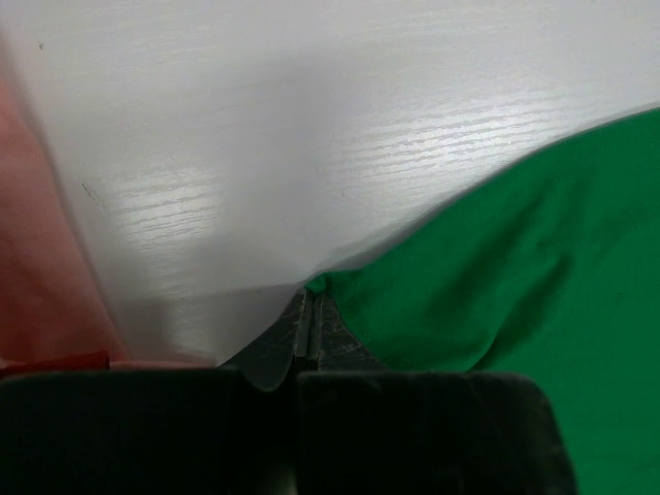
The spot at pixel (190, 104) from the spot at pixel (207, 235), distance in cm?
Answer: 4.3 cm
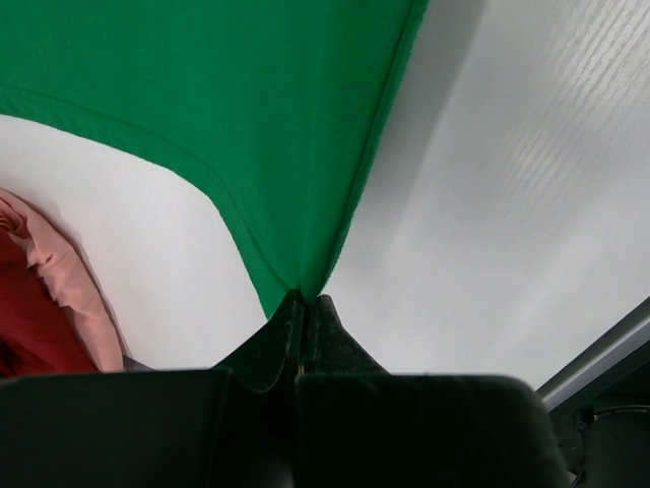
The spot at pixel (284, 168) from the spot at pixel (109, 190), distance in cm?
Answer: 15.2 cm
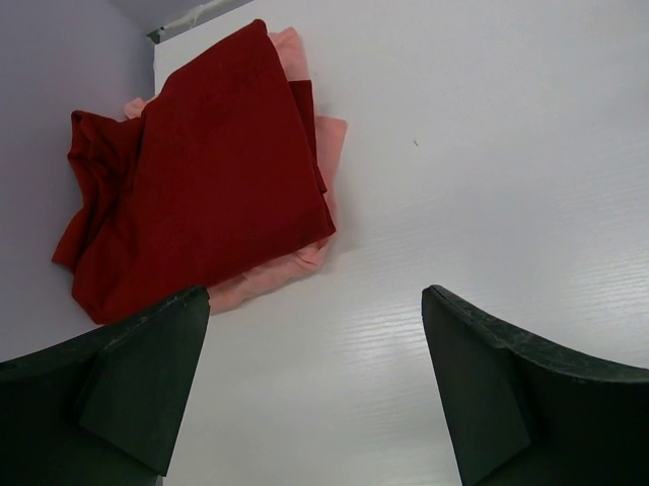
The spot at pixel (492, 126) from the spot at pixel (419, 436), distance in cm?
Answer: 25.3 cm
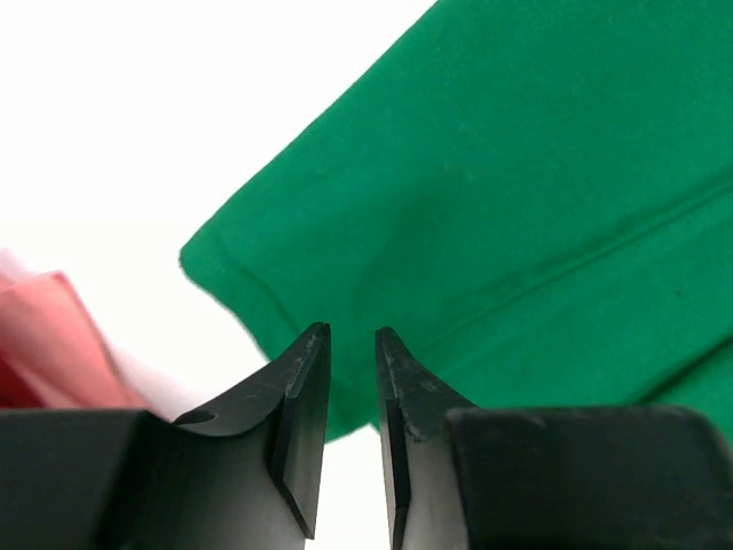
The spot at pixel (535, 144) from the spot at pixel (567, 450), distance in cm?
Answer: 13.2 cm
